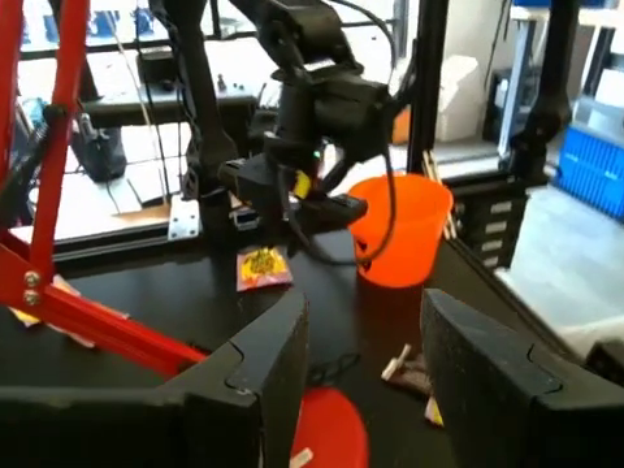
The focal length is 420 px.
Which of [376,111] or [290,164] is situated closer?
[376,111]

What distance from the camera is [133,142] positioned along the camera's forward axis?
3.170 metres

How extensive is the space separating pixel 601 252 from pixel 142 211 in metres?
2.123

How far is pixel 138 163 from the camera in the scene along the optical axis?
3.162m

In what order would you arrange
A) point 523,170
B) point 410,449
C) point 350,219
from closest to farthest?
point 410,449, point 350,219, point 523,170

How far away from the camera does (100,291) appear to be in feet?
2.008

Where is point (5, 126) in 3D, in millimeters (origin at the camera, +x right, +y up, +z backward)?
(-154, 54, -210)

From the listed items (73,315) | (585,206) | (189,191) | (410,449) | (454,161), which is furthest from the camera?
(454,161)

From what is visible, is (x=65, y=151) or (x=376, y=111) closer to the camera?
(x=65, y=151)

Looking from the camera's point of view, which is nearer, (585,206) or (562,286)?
(562,286)

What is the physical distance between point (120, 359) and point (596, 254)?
2209mm

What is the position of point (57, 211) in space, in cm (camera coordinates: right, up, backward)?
(-14.6, 1.3, -24.1)

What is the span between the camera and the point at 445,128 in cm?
331.0

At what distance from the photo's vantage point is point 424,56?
2.103 ft

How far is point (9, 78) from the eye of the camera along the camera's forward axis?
204mm

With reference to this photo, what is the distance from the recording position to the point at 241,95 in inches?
39.70

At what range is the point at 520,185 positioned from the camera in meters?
0.809

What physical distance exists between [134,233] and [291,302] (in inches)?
27.30

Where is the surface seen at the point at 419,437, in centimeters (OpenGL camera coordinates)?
(10.3, -19.5, -39.9)

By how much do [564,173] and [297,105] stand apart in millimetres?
2694

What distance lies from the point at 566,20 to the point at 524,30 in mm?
2109

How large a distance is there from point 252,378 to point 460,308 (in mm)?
49

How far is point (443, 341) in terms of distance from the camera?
86 mm
